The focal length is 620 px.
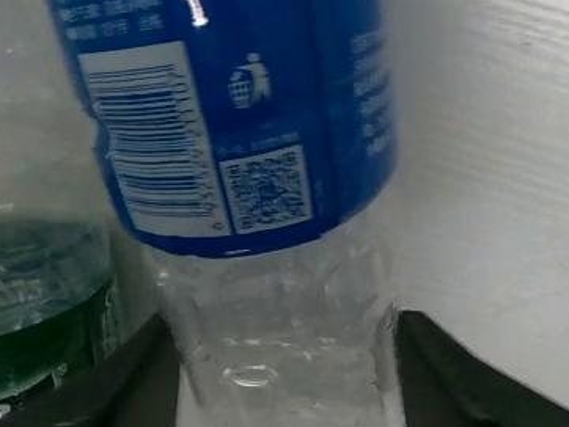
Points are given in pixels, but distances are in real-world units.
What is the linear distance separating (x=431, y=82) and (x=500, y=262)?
0.180ft

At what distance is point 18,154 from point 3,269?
0.04 meters

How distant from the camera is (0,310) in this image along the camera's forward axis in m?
0.14

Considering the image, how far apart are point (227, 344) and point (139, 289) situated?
0.05 m

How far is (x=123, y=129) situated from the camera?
10.3 centimetres

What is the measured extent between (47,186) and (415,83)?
0.11 meters

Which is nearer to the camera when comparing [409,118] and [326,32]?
[326,32]

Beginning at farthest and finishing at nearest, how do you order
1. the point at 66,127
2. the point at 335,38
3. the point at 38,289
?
1. the point at 66,127
2. the point at 38,289
3. the point at 335,38

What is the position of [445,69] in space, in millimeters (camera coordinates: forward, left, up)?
(150, -39, 35)

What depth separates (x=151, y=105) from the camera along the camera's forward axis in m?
0.10

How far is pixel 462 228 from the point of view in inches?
6.57

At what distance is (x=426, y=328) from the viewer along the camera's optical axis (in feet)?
0.41

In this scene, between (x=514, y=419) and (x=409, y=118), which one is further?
(x=409, y=118)

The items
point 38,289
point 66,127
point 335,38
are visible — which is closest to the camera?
point 335,38

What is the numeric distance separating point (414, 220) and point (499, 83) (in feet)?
0.14

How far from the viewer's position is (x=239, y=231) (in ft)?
0.35

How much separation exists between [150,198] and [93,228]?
0.07m

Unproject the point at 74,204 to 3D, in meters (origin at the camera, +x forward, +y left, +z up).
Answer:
(0.180, 0.060, 0.002)

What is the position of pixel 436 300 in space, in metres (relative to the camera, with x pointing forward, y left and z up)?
(0.177, -0.044, -0.025)

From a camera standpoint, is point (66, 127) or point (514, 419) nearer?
point (514, 419)

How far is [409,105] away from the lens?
0.509 feet

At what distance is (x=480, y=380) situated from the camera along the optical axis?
9.6 cm

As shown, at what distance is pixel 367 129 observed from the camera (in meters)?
0.11
